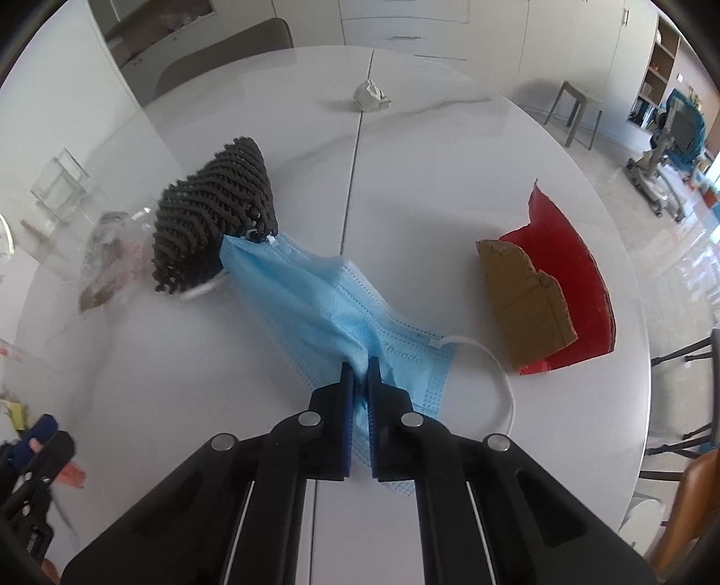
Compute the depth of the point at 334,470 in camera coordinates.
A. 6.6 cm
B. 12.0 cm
A
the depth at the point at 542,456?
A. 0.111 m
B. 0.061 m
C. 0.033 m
A
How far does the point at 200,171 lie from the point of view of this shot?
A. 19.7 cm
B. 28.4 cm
A
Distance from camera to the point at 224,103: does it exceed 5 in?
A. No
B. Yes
B
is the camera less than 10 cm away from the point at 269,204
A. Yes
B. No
B
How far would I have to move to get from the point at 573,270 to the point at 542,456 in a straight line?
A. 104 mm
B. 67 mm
A
